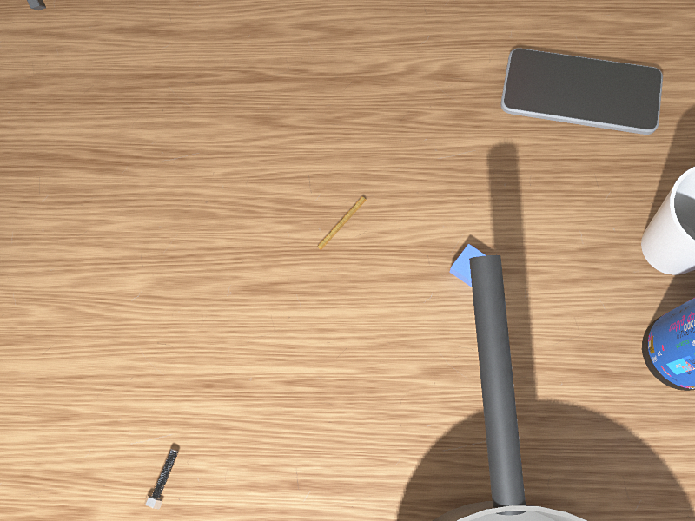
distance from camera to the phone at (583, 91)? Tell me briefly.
The phone at (583, 91) sits 63.8 cm from the camera.
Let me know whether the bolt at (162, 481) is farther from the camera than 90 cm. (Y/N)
N
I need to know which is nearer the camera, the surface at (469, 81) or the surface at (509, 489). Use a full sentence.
Weighing the surface at (469, 81) against the surface at (509, 489) for camera distance, the nearer is the surface at (509, 489).
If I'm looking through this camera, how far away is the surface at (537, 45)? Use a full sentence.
The z-distance from the camera to the surface at (537, 45) is 66.5 cm.
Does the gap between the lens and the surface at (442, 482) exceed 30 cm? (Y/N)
Y
